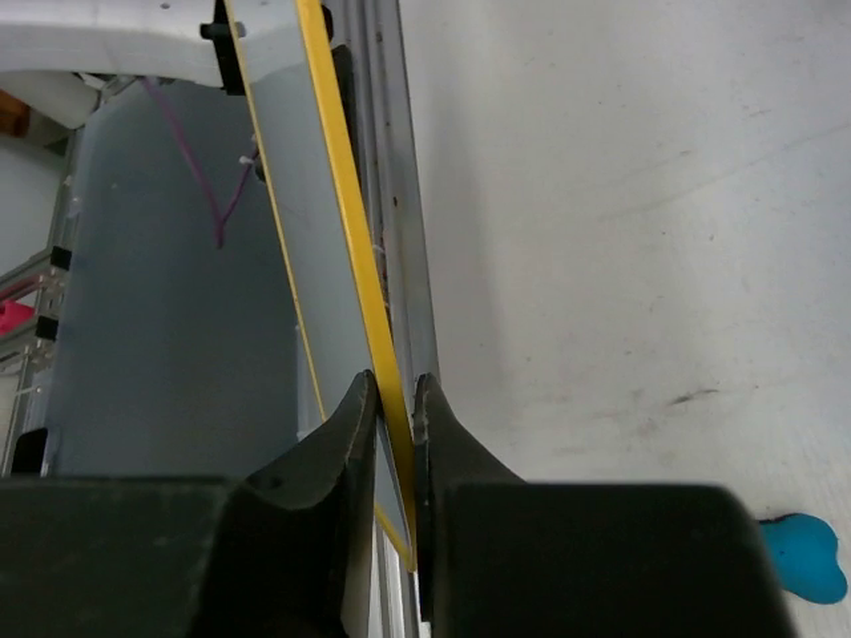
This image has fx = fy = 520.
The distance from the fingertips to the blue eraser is 0.122 meters.
